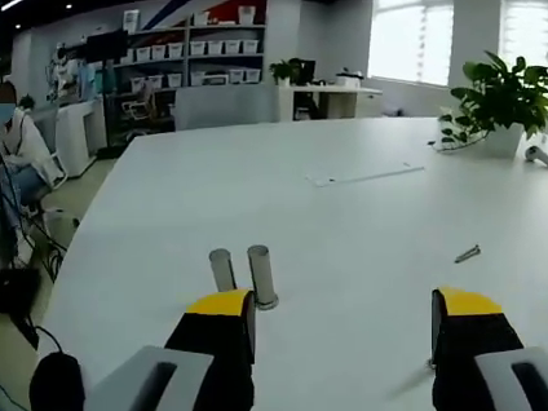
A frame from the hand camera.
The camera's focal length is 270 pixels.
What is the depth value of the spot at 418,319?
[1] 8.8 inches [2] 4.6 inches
1
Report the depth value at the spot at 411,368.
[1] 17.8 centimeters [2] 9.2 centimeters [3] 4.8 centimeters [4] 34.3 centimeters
1
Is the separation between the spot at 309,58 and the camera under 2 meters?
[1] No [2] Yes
1
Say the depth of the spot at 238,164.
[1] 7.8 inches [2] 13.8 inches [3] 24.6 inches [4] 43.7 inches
3
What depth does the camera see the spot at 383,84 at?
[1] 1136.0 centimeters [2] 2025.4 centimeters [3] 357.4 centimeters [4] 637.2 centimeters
3
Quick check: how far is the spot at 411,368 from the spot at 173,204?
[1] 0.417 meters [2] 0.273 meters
1
